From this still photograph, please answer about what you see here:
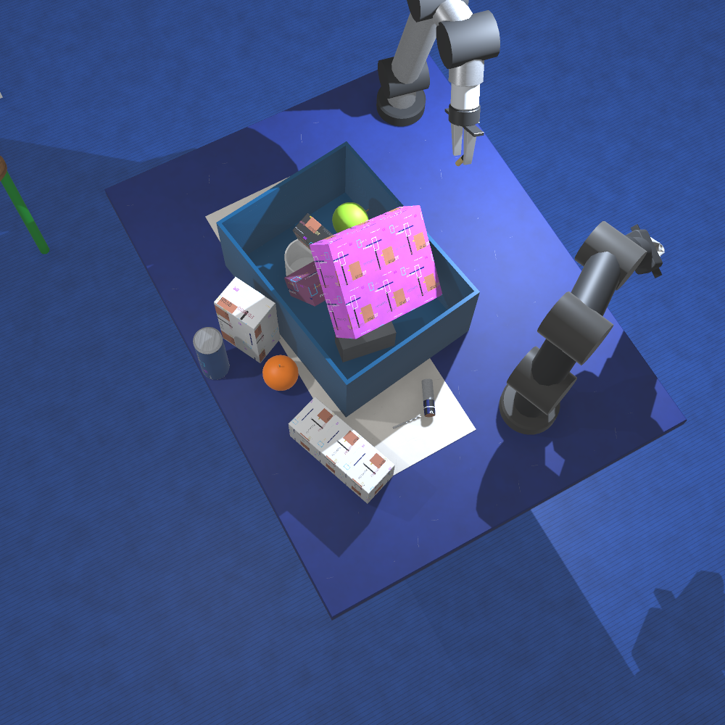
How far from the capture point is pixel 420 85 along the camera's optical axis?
207.3 cm

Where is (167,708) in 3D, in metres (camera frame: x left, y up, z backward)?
(0.496, -0.879, -2.586)

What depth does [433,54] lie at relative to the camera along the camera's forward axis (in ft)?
11.103

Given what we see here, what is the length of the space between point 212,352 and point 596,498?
1411 mm

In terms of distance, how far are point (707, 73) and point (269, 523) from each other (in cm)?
206.6

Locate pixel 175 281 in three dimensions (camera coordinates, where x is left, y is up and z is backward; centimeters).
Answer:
(37.1, 16.0, -201.7)

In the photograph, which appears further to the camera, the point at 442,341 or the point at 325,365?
the point at 442,341

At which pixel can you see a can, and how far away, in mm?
(211, 353), 1820 mm

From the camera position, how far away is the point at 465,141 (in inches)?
71.06

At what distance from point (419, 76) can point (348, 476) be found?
83.1 cm

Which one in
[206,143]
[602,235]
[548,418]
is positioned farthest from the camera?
[206,143]

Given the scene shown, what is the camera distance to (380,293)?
1796mm

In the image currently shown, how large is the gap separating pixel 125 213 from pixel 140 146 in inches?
48.40

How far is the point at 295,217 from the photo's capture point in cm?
204.4

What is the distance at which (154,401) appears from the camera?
2.899 metres

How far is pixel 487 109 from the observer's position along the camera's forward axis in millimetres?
3306

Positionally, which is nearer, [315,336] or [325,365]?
[325,365]

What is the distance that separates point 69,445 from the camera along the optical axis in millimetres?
2844
